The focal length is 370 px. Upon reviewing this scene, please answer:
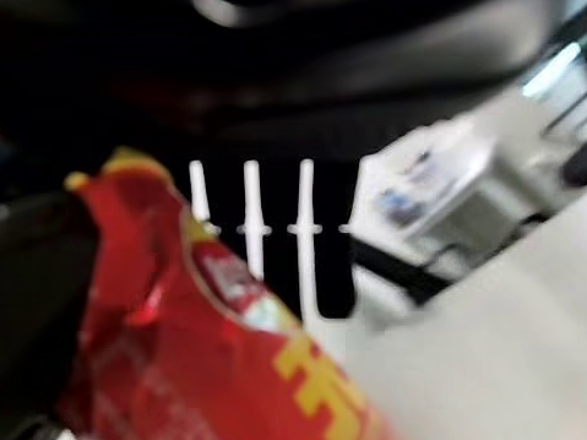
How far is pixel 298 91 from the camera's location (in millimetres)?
54

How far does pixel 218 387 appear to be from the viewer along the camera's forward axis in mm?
79

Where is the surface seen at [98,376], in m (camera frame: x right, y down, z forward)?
(-0.040, 0.032, 0.071)

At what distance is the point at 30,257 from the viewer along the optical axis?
55 millimetres

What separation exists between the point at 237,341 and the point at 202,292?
0.01m

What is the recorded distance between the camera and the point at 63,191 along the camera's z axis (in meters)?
0.06

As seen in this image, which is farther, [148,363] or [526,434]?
[526,434]

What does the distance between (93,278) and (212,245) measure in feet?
0.08

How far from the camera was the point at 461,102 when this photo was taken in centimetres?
5.9

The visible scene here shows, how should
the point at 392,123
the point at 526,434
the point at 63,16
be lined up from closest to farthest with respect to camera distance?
the point at 63,16, the point at 392,123, the point at 526,434

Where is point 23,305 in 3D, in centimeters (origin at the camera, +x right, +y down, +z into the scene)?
(-4.4, 1.4, 5.7)

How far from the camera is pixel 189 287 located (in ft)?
0.25

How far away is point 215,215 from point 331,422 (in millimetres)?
67

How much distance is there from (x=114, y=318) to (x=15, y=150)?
3.7 cm

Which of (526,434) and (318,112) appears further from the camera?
(526,434)

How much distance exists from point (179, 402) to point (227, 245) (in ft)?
0.18

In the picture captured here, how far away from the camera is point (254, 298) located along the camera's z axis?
0.280 ft

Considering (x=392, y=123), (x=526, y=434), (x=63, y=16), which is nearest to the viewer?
(x=63, y=16)

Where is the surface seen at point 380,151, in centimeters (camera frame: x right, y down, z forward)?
(1.7, -1.3, 7.6)

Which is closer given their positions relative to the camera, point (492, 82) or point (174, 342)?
point (492, 82)

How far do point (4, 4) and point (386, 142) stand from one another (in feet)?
0.20

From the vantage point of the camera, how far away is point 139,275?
75 millimetres

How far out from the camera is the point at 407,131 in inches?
2.67
